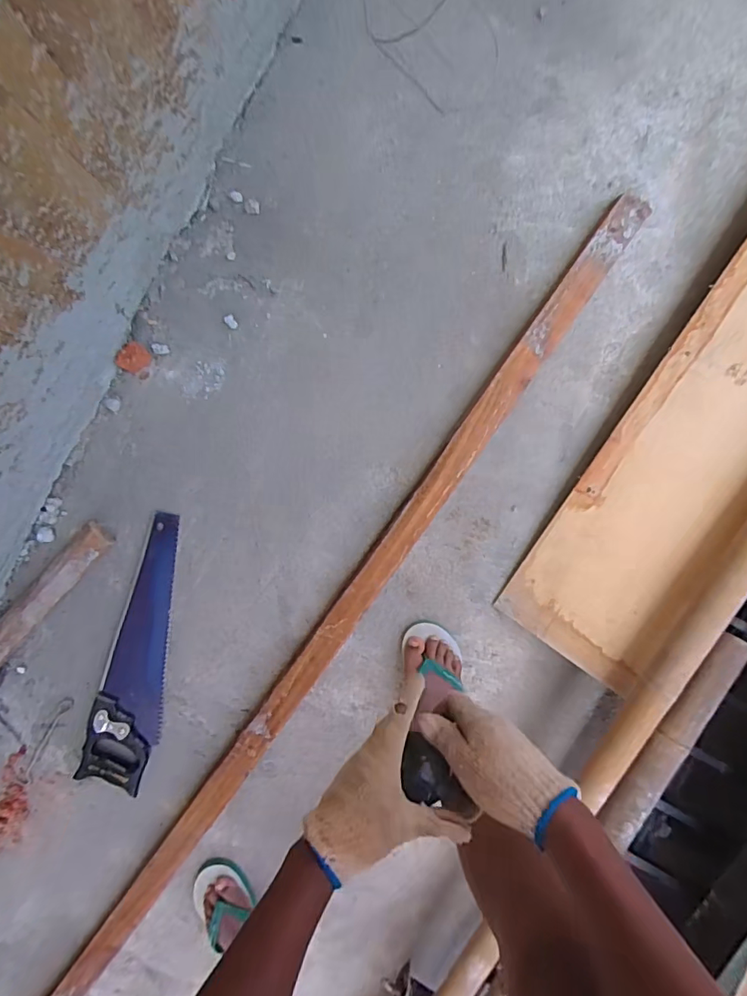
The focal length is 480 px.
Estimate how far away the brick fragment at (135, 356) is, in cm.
79.1
